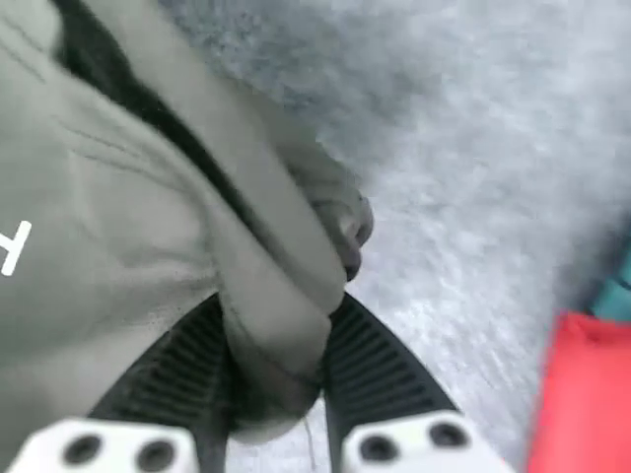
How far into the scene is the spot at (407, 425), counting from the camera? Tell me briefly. 7.8 centimeters, roughly.
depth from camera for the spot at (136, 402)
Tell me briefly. That's 8.1 centimeters.
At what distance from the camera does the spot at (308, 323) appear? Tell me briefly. 10.2 centimeters or so.
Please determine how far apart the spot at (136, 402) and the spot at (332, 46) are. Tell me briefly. Roughly 11.0 centimeters in a straight line.
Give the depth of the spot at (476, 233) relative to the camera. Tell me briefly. Somewhere near 16.9 centimeters.
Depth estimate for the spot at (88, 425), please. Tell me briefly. 7.5 centimeters, roughly.
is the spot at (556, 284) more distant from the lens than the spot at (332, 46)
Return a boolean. true
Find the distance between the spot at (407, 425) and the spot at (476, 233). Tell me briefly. 10.7 centimeters or so.
